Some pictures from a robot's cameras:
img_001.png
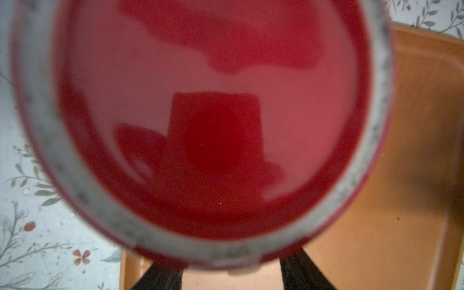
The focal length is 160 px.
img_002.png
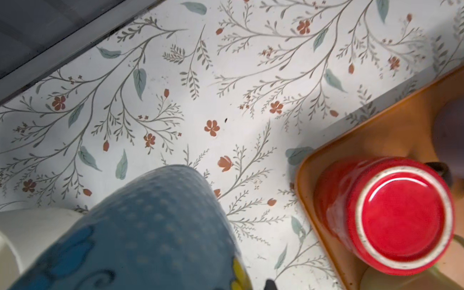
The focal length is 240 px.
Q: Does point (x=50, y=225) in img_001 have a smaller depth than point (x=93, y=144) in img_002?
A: yes
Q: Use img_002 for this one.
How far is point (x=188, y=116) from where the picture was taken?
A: 27.4 cm
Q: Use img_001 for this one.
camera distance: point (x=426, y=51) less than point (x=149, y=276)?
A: no
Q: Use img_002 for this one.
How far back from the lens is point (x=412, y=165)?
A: 16.4 cm
